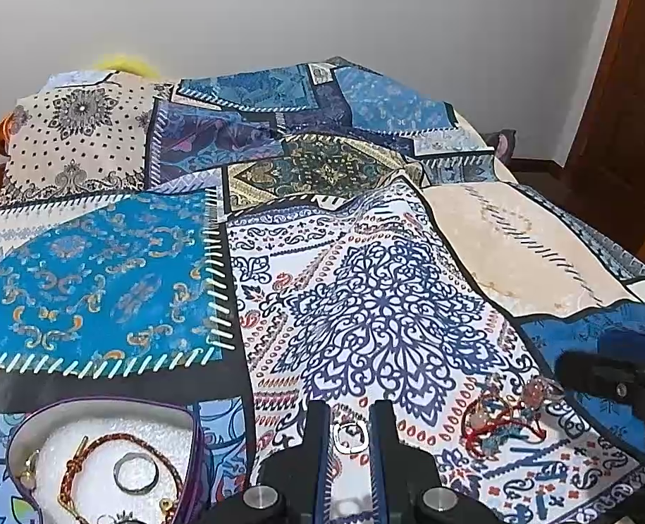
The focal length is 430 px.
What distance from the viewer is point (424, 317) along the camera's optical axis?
23.3cm

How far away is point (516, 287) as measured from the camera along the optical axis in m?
0.291

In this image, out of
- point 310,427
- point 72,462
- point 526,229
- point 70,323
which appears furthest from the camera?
point 526,229

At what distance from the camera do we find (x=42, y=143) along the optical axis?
50.2 cm

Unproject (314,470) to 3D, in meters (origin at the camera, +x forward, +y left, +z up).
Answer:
(0.086, 0.002, -0.045)

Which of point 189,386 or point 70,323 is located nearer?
point 189,386

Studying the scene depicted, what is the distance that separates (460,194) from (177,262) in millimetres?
285

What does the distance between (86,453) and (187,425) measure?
55mm

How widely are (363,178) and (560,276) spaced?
0.871 ft

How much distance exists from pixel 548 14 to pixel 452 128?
1.447 metres

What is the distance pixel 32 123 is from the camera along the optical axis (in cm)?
50.6

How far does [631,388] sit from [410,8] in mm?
1650

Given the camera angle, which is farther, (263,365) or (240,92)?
(240,92)

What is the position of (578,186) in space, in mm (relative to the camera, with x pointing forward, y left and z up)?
(1974, -1328, 428)

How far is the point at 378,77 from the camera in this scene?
2.662 feet

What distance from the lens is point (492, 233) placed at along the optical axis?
0.369m

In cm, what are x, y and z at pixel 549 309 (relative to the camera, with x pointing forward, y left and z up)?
(26.9, -15.6, -3.1)

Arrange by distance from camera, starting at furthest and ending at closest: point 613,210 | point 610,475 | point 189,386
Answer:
point 613,210, point 189,386, point 610,475

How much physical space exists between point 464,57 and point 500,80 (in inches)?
9.47

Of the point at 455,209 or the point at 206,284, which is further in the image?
the point at 455,209

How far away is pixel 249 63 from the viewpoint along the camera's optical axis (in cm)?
139.0

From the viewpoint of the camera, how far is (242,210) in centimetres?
39.0

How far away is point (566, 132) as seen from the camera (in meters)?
2.018
